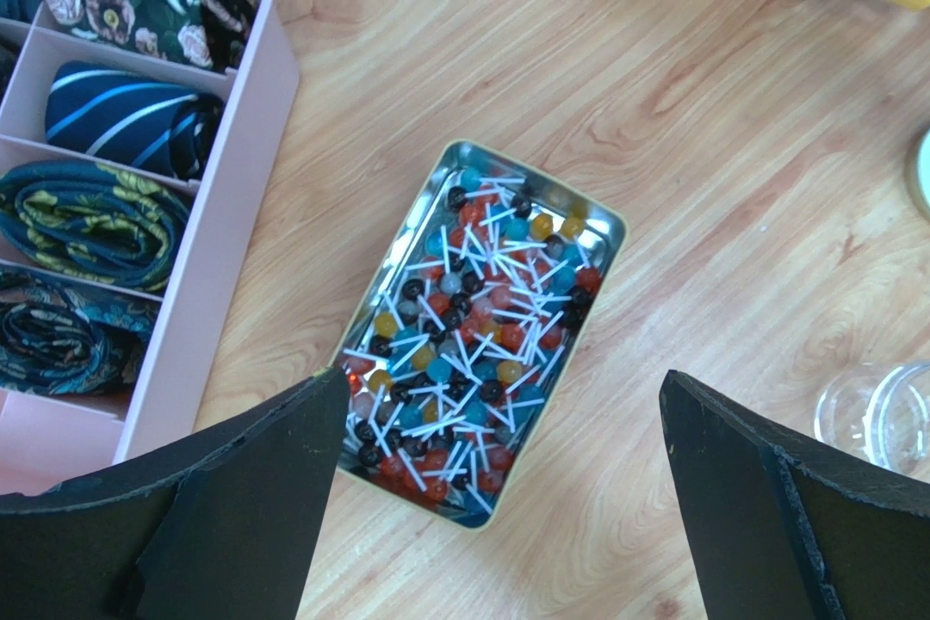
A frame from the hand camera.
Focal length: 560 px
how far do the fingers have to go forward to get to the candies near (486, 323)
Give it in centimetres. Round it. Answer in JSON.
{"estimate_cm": 13}
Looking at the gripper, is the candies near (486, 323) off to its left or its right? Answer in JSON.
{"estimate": "left"}
